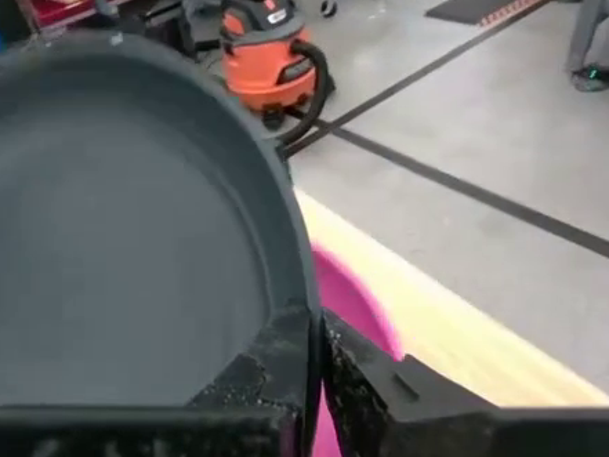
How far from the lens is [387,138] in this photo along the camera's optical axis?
2.059 m

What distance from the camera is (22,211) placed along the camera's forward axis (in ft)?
0.463

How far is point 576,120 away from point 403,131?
0.696 meters

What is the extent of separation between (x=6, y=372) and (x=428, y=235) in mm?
1590

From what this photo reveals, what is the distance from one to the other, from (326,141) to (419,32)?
3.809 feet

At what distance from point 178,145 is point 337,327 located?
79 millimetres

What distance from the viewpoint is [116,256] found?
0.454 feet

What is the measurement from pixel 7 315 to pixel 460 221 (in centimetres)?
166.0

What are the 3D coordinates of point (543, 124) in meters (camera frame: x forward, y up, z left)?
(1.988, 0.437, -1.002)

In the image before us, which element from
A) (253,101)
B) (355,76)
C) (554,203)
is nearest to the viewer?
(554,203)

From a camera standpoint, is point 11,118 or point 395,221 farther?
point 395,221

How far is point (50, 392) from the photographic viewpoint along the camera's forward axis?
13.5 centimetres

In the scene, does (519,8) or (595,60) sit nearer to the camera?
(595,60)

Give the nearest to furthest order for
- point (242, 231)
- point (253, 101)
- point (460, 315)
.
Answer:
point (242, 231)
point (460, 315)
point (253, 101)

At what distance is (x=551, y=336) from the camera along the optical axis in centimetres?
131.4

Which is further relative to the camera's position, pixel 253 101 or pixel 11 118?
pixel 253 101

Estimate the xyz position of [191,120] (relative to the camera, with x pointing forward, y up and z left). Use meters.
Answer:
(0.131, 0.032, 0.034)

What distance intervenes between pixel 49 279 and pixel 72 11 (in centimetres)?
295.4

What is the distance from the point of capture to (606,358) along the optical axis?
125.0 cm

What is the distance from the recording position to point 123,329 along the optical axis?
0.136 meters

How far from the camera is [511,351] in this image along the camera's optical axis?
0.635 feet

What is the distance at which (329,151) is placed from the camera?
2063mm

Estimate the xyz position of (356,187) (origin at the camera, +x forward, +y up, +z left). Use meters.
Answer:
(1.861, 0.169, -0.208)
